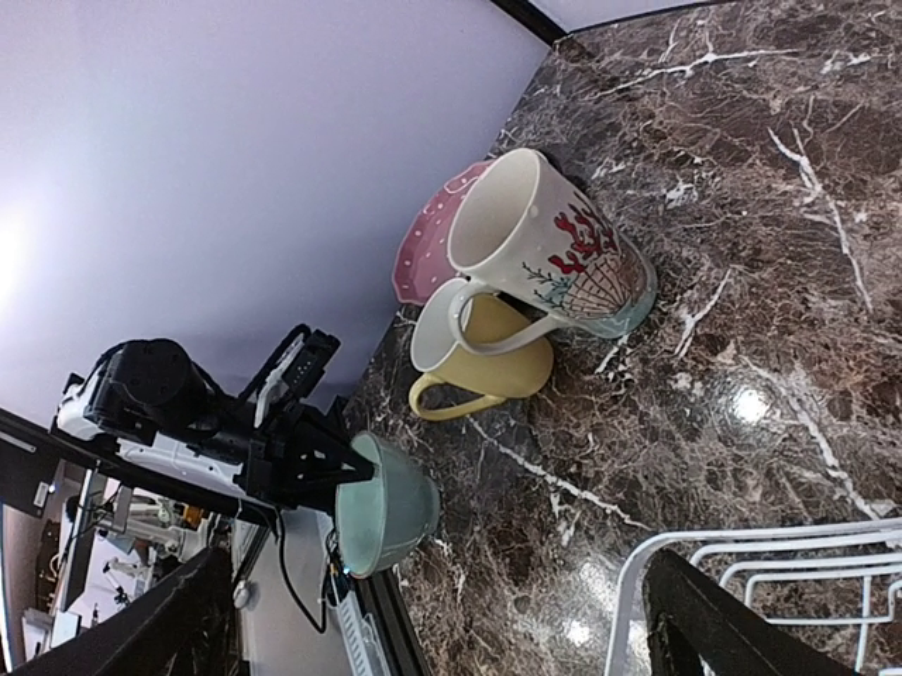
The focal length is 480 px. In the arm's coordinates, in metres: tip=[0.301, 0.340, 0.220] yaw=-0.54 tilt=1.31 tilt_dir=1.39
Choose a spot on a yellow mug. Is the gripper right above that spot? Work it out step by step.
Yellow mug: at (515, 373)
Spot straight below the gripper: (759, 591)
Offset right in the image ≈ -0.128 m
Offset up in the image ≈ 0.201 m
Image right, in the arm's axes = (cos(yaw), sin(yaw)) = (cos(-0.54), sin(-0.54)) = (0.858, -0.514)
Image up, in the arm's axes = (-sin(yaw), cos(yaw)) = (0.514, 0.858)
Move = offset right · image right + offset up · image up = -0.128 · (0.858, -0.514) + 0.201 · (0.514, 0.858) = (-0.007, 0.238) m
Goal = tip + move = (0.301, 0.340) + (-0.007, 0.238) = (0.294, 0.578) m
Distance to move = √((-0.007)² + 0.238²) = 0.238 m
Lined up (within 0.02 m)? 0.238 ≥ 0.02, so no
